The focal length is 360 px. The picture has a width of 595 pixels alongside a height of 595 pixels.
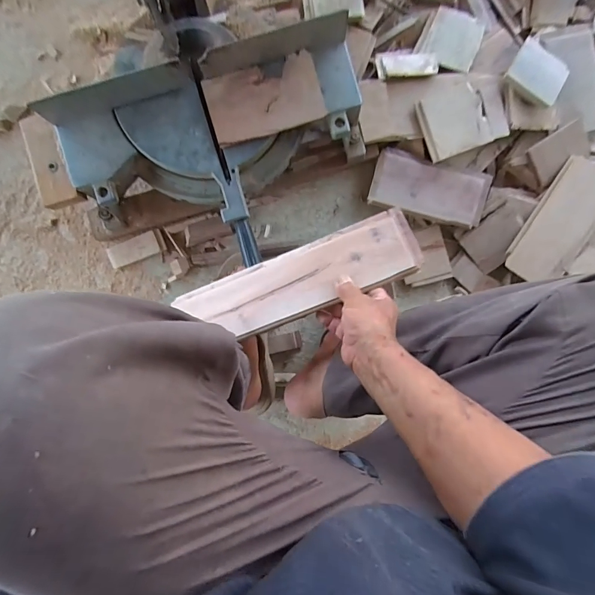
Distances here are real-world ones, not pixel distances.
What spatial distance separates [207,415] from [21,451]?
0.338ft

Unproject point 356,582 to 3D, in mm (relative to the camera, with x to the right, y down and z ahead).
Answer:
(34, 164, 205)

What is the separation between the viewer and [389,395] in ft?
1.201

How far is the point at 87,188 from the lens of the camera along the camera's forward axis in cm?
53.7

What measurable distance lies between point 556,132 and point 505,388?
475 millimetres

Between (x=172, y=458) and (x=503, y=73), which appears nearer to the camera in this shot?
(x=172, y=458)

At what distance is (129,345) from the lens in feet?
0.597

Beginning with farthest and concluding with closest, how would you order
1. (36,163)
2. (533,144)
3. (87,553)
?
(533,144) → (36,163) → (87,553)

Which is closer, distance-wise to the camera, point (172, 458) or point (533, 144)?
point (172, 458)

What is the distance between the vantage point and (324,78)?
0.521m

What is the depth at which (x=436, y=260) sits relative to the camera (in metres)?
0.630

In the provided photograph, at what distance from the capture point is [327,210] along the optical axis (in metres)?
0.638

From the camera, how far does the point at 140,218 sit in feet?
2.005

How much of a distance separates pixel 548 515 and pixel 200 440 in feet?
0.794

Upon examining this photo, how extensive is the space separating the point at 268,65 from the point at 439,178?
1.046 ft

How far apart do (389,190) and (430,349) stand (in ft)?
0.951

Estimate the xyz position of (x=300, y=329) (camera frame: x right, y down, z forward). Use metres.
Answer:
(0.006, 0.058, 0.649)

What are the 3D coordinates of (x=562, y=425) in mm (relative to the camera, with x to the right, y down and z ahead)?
(246, 119, 332)

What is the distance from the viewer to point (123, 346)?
17.9 centimetres

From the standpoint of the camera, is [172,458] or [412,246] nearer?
[172,458]

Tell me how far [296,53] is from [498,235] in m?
0.432

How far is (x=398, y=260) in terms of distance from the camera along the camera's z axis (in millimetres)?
480

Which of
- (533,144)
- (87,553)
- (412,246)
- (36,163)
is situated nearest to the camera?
(87,553)
